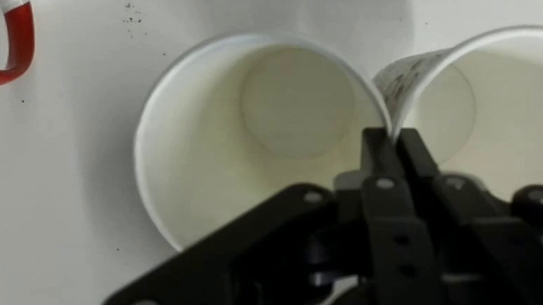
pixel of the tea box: No tea box in this image.
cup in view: Yes.
